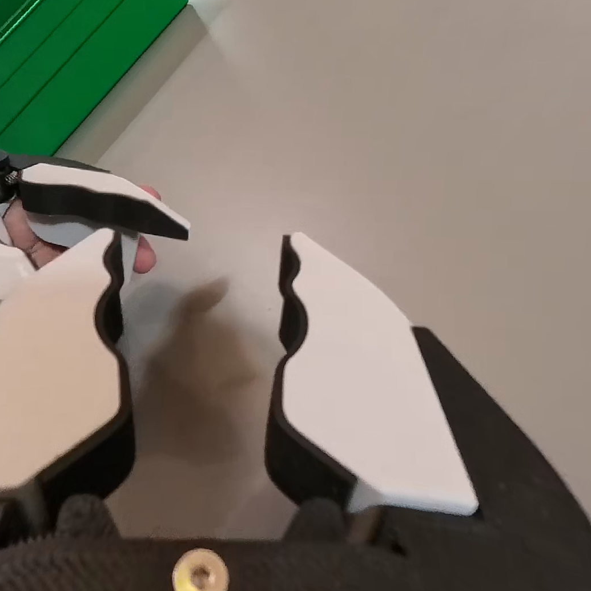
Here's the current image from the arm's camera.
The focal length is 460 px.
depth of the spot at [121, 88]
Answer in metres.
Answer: 0.420 metres
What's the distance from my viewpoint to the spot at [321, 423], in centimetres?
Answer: 7.7 centimetres
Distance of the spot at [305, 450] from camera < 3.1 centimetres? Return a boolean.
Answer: false
